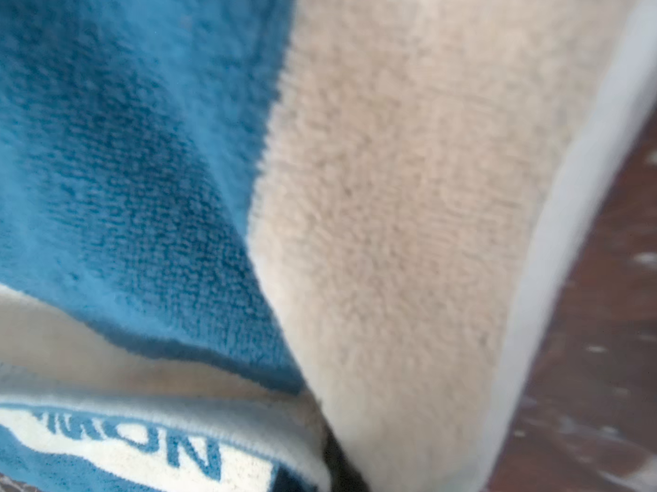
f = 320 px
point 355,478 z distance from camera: 0.069 meters
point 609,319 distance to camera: 0.072 meters
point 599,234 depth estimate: 0.065 meters
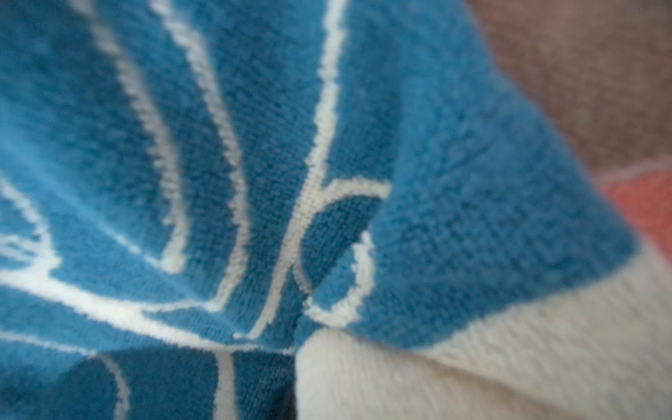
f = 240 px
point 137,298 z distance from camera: 0.068 meters
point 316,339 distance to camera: 0.069 meters
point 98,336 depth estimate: 0.075 meters
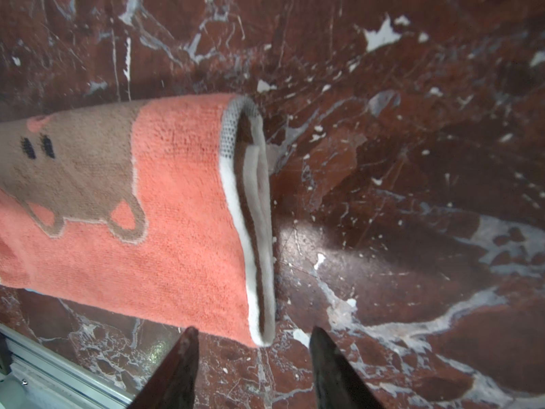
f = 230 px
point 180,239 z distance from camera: 0.121 meters
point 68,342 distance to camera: 0.234 meters
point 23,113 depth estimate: 0.151 meters
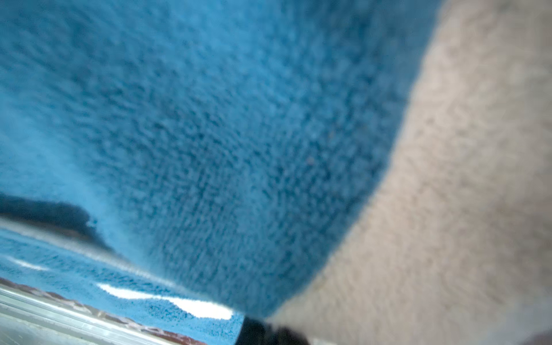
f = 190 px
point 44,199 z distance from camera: 0.068 meters
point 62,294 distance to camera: 0.133 meters
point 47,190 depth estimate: 0.067 meters
